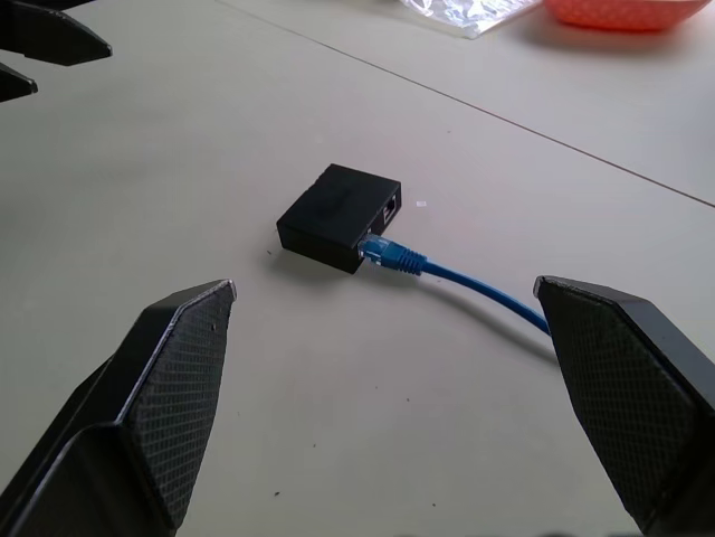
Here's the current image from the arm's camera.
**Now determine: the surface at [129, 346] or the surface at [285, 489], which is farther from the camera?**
The surface at [285, 489].

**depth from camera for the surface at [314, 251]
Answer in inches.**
8.9 in.

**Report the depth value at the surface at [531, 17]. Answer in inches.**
16.2 in.

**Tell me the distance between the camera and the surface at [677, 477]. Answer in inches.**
2.4 in.

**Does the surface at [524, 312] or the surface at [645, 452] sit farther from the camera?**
The surface at [524, 312].

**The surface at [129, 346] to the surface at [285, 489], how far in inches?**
3.8 in.

